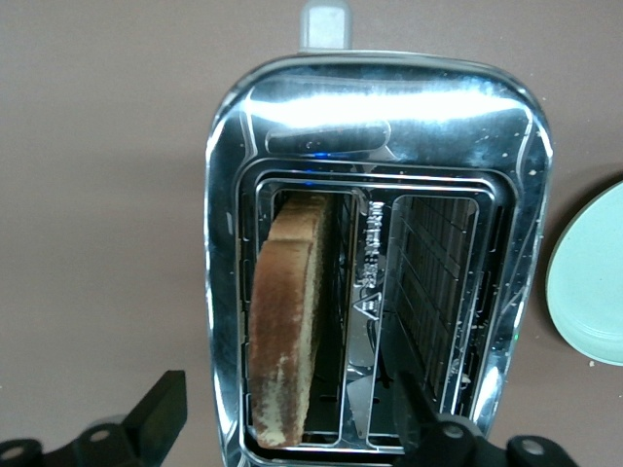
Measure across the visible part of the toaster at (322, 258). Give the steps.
Actual span ≈ 15.0 cm
Endpoints: (205, 258), (535, 258)
Apparent span = 535 - 205 = 330 px
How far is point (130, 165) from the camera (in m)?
0.342
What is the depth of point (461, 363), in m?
0.189
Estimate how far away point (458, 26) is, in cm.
30.4
